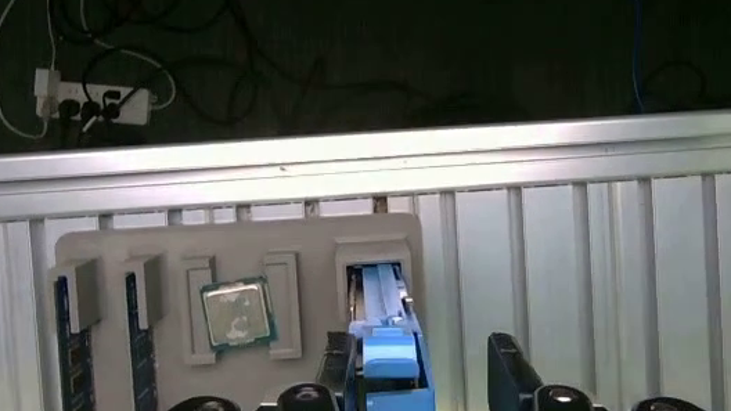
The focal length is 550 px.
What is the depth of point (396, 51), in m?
1.167
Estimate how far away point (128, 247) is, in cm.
30.8
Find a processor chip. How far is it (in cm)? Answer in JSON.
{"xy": [238, 306], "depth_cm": 30.0}
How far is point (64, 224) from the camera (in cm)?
31.4
